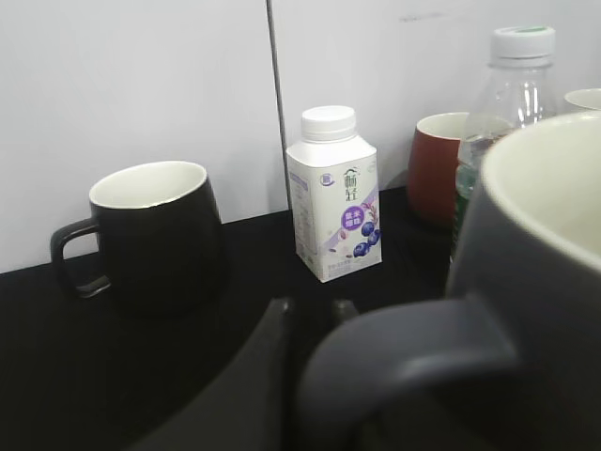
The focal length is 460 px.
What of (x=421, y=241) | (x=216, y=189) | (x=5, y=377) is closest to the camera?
(x=5, y=377)

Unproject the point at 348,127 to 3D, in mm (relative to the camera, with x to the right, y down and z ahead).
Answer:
(33, -57, 316)

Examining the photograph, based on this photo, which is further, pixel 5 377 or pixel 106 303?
pixel 106 303

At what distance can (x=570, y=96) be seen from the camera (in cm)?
45.4

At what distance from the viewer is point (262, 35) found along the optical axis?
1.256 ft

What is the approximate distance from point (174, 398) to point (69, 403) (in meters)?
0.059

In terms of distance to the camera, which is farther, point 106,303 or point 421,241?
point 421,241

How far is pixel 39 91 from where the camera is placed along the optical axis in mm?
348

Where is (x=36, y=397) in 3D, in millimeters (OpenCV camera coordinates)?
(-150, 106, 264)

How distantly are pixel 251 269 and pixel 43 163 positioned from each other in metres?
0.185

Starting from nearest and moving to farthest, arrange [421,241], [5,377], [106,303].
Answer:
[5,377] → [106,303] → [421,241]

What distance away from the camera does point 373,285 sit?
1.087 ft

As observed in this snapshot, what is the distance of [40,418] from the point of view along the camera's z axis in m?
0.251

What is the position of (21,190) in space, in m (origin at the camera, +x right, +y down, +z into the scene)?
(-0.223, -0.016, 0.372)

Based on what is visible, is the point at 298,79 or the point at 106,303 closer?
the point at 106,303

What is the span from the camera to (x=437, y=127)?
0.421m

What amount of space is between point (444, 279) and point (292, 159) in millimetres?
138

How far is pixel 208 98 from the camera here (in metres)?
0.389

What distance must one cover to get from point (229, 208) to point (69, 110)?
154 millimetres

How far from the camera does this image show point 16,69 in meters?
0.337

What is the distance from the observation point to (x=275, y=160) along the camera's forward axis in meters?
0.431

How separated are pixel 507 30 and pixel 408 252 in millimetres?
174

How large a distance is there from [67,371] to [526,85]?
312 millimetres
